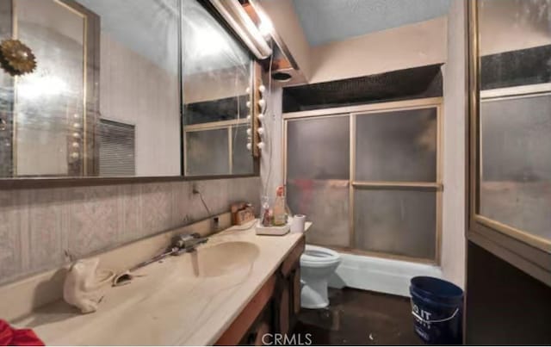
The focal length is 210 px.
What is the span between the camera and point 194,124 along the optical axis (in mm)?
1240

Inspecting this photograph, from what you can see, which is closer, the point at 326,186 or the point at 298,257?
the point at 298,257

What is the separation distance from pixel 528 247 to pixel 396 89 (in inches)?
85.1

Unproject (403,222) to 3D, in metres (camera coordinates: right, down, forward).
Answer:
(1.16, 0.45, 1.92)

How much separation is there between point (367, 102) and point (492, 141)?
80.6 inches

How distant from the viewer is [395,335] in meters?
1.40

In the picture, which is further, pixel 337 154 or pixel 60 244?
pixel 337 154

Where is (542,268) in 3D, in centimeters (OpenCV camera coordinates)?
(56, 20, 44)

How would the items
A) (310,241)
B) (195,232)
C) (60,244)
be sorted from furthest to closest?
(310,241) → (195,232) → (60,244)

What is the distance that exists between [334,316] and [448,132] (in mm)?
1683

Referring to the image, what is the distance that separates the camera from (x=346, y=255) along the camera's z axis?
2.06m

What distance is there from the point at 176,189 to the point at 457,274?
6.26ft

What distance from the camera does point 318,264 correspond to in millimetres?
1623

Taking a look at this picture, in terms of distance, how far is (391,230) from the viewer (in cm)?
196

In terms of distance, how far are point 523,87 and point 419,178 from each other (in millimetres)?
1391

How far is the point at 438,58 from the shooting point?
5.57 ft

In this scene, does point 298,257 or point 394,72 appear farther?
point 394,72

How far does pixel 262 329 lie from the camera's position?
2.73 ft

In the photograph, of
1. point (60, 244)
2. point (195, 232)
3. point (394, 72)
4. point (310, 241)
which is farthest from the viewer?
point (310, 241)

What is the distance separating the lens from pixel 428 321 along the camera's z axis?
50.1 inches

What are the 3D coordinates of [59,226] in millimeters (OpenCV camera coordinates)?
(-665, 162, 651)

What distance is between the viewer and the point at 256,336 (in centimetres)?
78

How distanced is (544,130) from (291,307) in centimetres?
127
